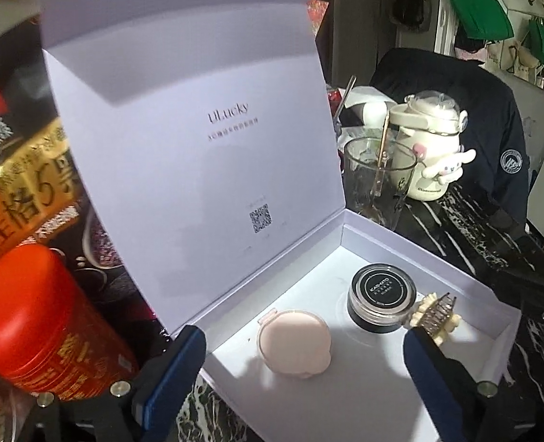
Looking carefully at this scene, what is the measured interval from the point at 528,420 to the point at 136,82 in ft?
0.757

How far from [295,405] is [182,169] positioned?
0.198m

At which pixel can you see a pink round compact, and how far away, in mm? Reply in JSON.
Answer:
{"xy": [293, 346], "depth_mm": 206}

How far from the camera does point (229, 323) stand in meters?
0.246

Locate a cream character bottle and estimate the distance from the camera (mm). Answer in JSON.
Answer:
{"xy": [430, 147], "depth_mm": 341}

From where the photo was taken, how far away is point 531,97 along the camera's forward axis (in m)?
1.252

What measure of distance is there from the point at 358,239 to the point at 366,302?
86mm

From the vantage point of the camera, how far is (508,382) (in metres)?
0.181

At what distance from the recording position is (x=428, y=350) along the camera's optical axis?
82 mm

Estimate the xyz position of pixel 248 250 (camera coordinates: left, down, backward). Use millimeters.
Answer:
(20, 24, -241)

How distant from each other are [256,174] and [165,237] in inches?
3.48

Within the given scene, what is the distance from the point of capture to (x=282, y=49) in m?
0.222

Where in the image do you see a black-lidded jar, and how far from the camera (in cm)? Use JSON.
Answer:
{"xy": [382, 295], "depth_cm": 24.3}

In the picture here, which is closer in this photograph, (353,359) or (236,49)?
(236,49)

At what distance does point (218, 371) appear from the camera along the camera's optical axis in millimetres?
226

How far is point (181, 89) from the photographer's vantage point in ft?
0.567

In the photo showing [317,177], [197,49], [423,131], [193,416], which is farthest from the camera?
[423,131]

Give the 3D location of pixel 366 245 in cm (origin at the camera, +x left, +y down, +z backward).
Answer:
(-10.2, 2.6, -30.4)

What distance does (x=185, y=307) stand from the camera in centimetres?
20.5

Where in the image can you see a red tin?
(43,323)

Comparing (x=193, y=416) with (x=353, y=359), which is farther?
(x=353, y=359)
